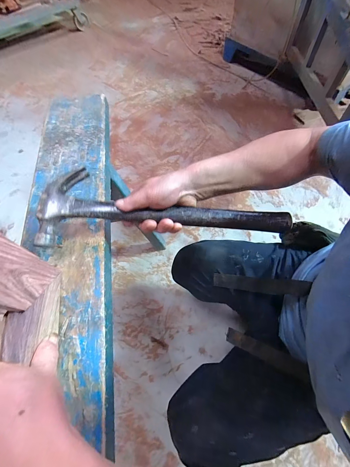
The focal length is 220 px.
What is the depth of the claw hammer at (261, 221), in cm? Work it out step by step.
Edge pixels: (36, 234), (293, 220)
Real span across the view ≈ 42.4 cm
Apparent span = √((293 − 36)² + (234 − 220)²) = 257 px
Distance from the camera = focal length × real span ÷ apparent span = 220 × 42.4 ÷ 257 = 36.3 cm
